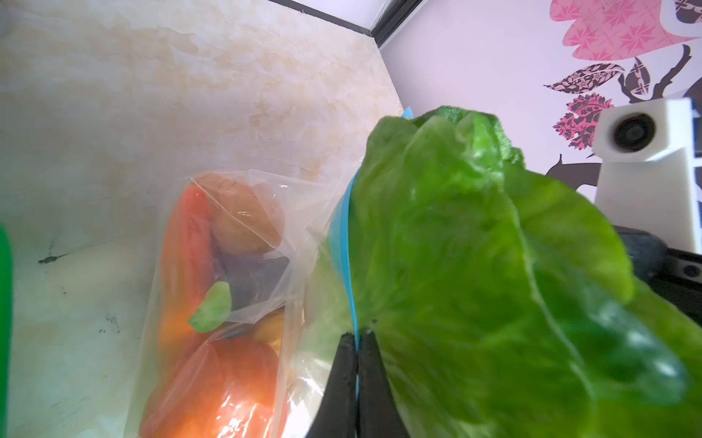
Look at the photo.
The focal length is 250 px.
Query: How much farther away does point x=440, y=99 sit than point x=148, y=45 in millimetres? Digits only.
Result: 328
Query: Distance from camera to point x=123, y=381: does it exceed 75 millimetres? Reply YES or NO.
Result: YES
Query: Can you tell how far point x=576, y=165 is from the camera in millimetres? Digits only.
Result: 453
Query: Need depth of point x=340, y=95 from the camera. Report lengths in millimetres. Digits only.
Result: 437
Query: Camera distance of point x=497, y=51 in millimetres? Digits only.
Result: 489
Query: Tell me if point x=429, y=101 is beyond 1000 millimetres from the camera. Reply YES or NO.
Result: NO
